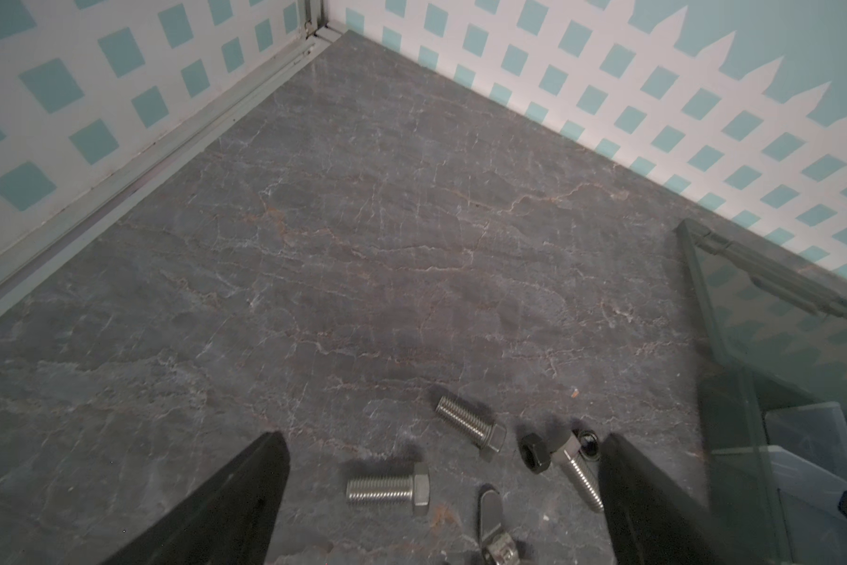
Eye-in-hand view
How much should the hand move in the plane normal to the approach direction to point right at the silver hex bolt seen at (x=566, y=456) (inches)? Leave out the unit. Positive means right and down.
[3.6, 4.7]
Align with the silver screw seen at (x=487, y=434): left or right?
right
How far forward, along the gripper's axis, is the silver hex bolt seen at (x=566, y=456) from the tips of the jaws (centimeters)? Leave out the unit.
8.2
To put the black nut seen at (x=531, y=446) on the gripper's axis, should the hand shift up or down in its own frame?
down
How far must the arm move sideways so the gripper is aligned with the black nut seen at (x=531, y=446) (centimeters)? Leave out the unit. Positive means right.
6.7
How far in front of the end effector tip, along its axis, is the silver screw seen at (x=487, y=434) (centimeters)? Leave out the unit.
8.6
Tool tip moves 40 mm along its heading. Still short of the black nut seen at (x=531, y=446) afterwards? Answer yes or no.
Yes.
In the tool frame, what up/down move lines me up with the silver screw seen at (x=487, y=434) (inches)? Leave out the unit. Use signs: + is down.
4.0
